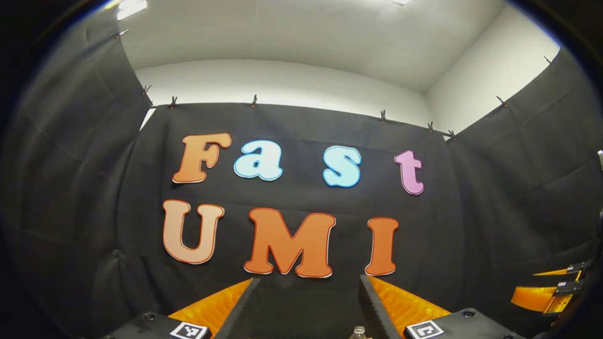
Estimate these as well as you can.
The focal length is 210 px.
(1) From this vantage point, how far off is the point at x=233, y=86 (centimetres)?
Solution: Approx. 216.4 cm.
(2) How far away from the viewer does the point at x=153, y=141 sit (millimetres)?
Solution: Approx. 893 mm.
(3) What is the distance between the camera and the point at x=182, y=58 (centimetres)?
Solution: Approx. 218.3 cm.
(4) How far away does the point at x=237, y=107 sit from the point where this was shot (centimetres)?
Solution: Approx. 109.5 cm.
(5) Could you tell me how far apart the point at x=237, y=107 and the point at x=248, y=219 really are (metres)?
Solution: Approx. 0.722 m.
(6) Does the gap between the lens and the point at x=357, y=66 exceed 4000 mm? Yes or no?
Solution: No.
